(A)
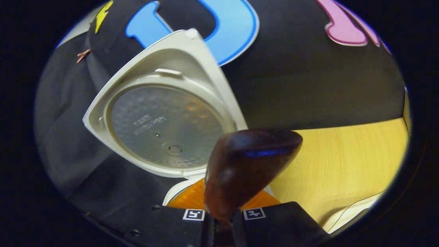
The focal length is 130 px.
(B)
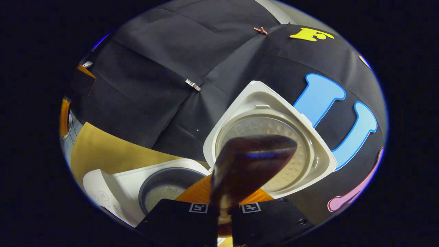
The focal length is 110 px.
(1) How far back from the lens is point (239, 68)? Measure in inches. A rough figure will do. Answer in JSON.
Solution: {"estimate_in": 12}
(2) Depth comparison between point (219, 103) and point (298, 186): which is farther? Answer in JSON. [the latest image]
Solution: {"estimate": "point (219, 103)"}
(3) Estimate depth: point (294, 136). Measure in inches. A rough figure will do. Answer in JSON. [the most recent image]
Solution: {"estimate_in": 5}
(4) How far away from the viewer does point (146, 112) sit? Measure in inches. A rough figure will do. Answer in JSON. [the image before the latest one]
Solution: {"estimate_in": 6}
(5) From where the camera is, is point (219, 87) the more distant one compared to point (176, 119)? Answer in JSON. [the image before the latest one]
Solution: {"estimate": false}
